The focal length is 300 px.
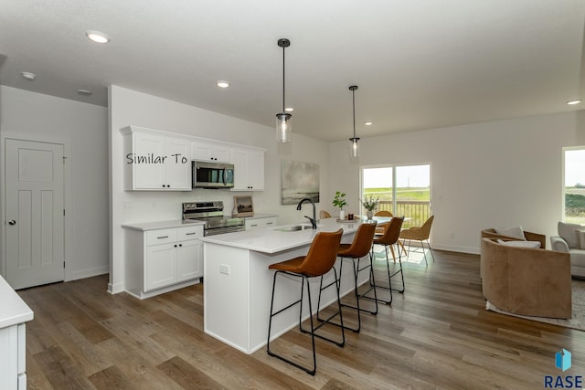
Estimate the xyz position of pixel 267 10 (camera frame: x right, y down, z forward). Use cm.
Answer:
(-19, -142, 229)

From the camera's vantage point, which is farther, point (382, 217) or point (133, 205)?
point (382, 217)

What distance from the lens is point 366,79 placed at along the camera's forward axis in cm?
367

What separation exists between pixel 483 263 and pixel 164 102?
4.86 m

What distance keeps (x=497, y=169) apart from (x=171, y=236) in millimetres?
6015

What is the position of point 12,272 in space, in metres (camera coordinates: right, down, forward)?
(-3.64, 1.01, 3.88)

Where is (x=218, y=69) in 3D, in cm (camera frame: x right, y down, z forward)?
(-83, -142, 338)

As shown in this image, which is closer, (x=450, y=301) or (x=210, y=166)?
(x=450, y=301)

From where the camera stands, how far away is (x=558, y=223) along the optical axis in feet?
16.5

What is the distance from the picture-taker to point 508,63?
321 cm

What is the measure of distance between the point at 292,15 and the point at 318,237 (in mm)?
1747

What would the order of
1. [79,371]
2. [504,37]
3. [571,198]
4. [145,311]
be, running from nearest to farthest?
1. [79,371]
2. [504,37]
3. [145,311]
4. [571,198]

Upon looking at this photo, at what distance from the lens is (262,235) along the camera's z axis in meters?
2.87

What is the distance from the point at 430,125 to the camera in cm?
616

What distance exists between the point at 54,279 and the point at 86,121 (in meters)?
2.34

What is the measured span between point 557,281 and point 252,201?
451cm

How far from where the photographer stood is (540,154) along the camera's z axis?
545 cm

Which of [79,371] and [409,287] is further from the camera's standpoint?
[409,287]

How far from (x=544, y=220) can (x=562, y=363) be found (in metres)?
4.15

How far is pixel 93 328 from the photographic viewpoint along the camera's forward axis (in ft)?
9.34

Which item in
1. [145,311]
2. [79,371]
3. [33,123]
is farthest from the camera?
[33,123]

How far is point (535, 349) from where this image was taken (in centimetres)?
248

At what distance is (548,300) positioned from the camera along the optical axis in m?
3.01
